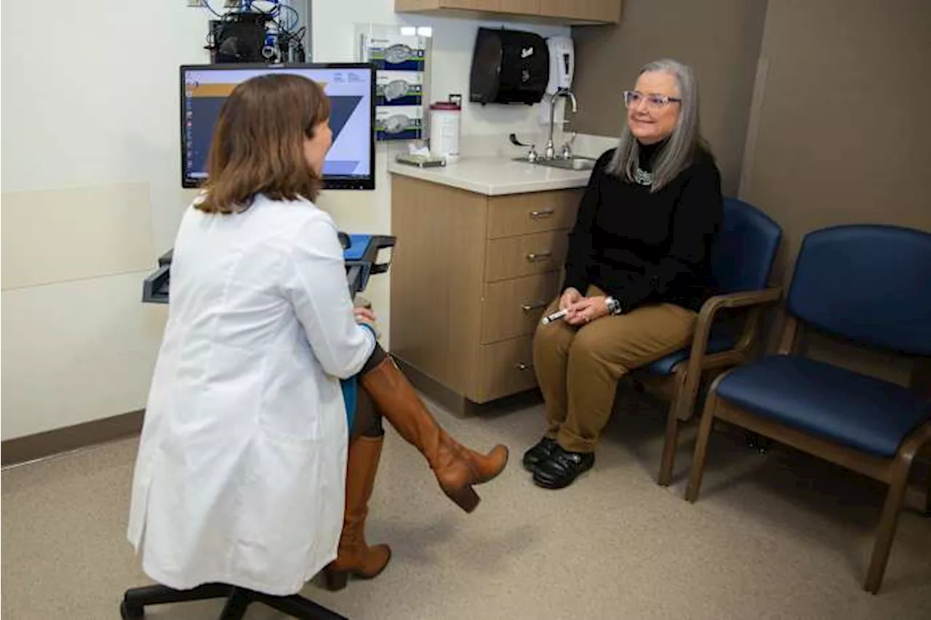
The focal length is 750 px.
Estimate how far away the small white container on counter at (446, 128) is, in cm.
300.2
